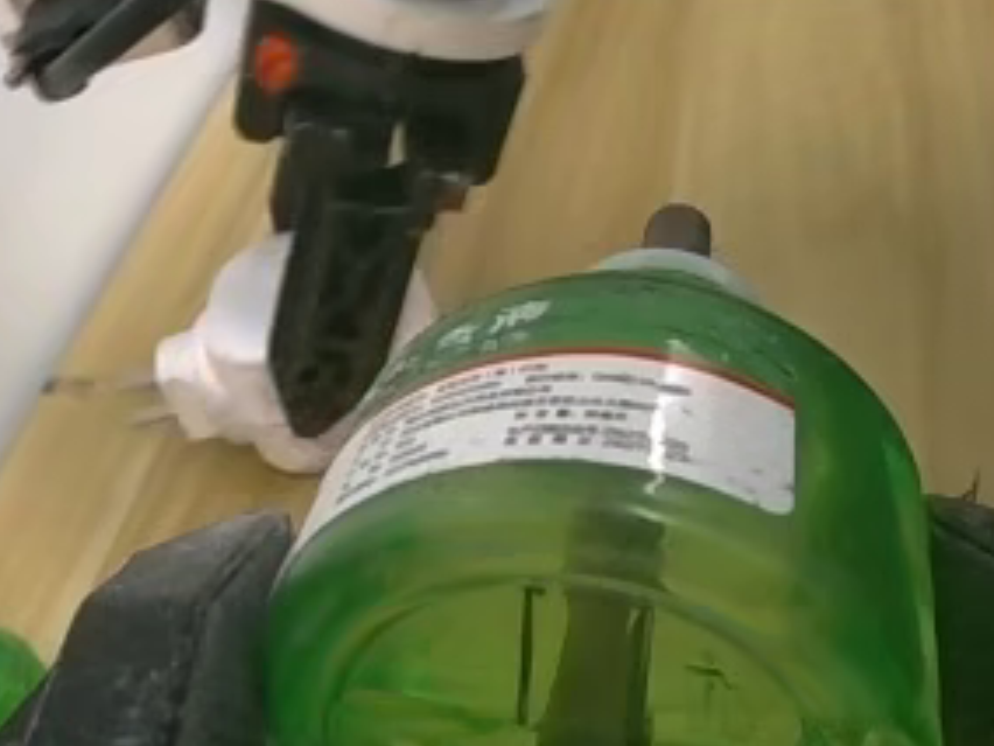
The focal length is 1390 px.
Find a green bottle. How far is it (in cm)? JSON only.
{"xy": [582, 422], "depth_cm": 8.5}
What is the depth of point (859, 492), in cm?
8.7
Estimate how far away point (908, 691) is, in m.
0.08
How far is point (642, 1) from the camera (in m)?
0.50
